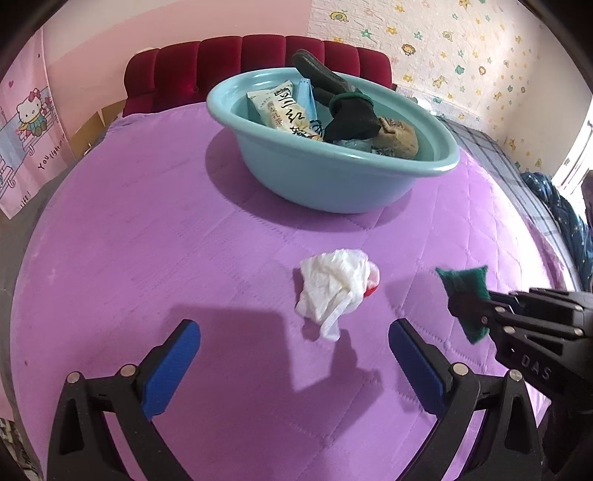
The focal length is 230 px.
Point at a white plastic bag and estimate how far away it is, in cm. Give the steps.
Location: (338, 278)
Edge pixels: (301, 263), (358, 305)
Size in the image = √((358 − 301)² + (305 − 263)²) = 71 px
Physical size ≈ 4.9 cm
Distance = focal length × physical size / size in the image = 230 × 4.9 / 71 = 15.9 cm
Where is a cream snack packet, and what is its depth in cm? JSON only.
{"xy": [281, 112], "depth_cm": 20.1}
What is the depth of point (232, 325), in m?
0.16
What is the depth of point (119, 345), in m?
0.13
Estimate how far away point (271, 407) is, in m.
0.13
